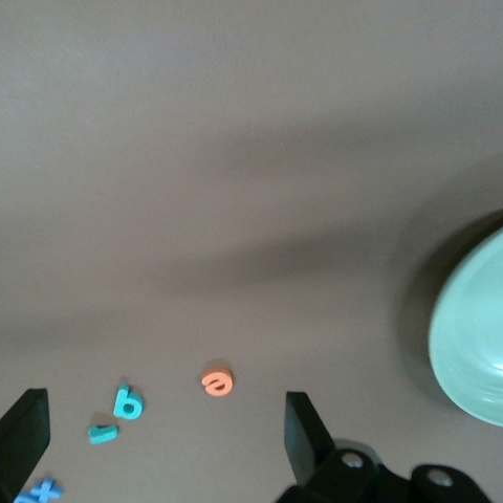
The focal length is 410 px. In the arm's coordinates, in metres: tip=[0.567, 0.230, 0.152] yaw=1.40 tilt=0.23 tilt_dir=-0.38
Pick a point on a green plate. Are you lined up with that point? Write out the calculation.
Green plate: at (488, 326)
Where the gripper would land: (191, 259)
Error right in the image ≈ 0.241 m
Error up in the image ≈ -0.055 m
Image right, in the arm's axes = (cos(yaw), sin(yaw)) = (cos(1.40), sin(1.40)) = (0.170, 0.985)
Image up, in the arm's axes = (-sin(yaw), cos(yaw)) = (-0.985, 0.170)
Move = error right × image right + error up × image up = 0.241 × (0.170, 0.985) + (-0.055) × (-0.985, 0.170) = (0.095, 0.228) m
Target = tip + move = (0.567, 0.230) + (0.095, 0.228) = (0.662, 0.458) m
Length of the move = √(0.095² + 0.228²) = 0.247 m
Lined up (within 0.02 m)? 0.247 ≥ 0.02, so no
